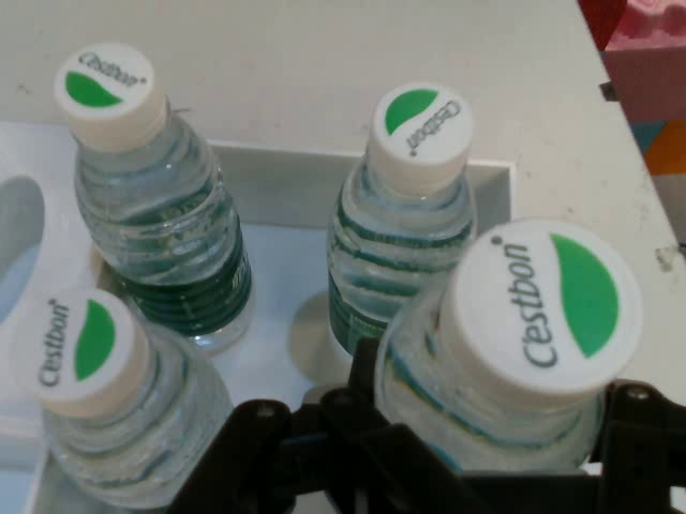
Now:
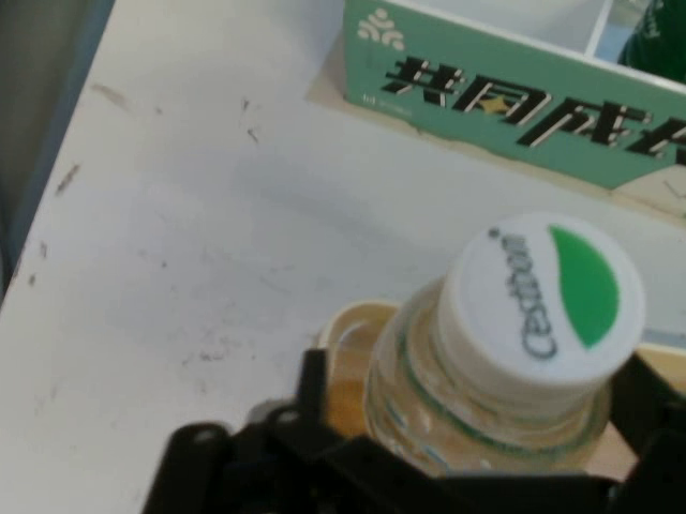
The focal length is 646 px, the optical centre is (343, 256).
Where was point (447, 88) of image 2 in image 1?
out of view
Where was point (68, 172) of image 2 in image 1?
out of view
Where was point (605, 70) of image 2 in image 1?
out of view
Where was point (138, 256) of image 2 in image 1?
out of view
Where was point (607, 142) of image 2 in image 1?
out of view
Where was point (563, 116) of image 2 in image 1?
out of view
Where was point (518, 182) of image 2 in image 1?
out of view
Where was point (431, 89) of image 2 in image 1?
out of view
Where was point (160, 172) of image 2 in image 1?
out of view
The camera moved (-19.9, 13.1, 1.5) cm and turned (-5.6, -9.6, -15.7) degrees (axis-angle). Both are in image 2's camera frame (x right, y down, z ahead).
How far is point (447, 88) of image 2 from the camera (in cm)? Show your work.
Same point in image 1: out of view, so can't triangulate
Depth by eye: about 30.8 cm
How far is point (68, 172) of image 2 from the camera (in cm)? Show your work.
Same point in image 1: out of view, so can't triangulate
Depth by eye: about 34.3 cm
